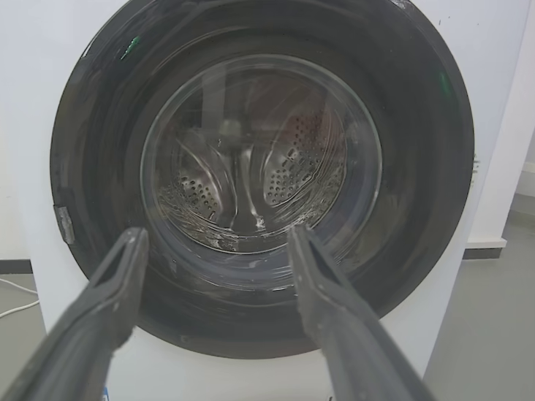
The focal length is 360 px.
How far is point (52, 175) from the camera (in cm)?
39.7
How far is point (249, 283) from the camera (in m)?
0.520
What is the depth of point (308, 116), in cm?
45.2
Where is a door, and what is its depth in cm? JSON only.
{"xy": [419, 144], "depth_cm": 41.1}
